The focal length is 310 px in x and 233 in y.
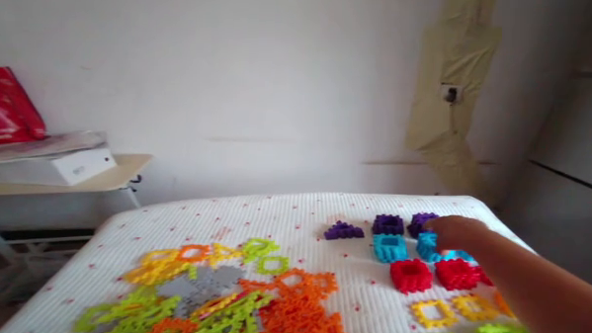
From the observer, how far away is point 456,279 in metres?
0.40

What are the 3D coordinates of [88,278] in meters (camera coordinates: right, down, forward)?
(-0.327, 0.238, 0.507)

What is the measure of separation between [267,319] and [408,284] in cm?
20.8

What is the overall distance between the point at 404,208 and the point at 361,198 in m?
0.11

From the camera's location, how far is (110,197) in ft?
4.57

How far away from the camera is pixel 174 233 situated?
62.3 centimetres

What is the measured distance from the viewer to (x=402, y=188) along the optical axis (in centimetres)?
139.4

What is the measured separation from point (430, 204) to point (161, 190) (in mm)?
1087

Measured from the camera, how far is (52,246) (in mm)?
1677

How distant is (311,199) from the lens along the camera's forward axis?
29.66 inches

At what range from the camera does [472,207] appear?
0.66m

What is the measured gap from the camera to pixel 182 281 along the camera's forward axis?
17.86 inches

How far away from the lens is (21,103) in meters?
1.32

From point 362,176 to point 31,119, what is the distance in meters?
1.26

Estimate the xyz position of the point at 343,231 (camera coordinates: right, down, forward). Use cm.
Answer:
(9.0, 16.3, 56.2)

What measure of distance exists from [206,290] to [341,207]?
37.0 centimetres

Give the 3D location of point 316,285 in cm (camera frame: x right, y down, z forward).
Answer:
(3.0, 24.1, 44.5)
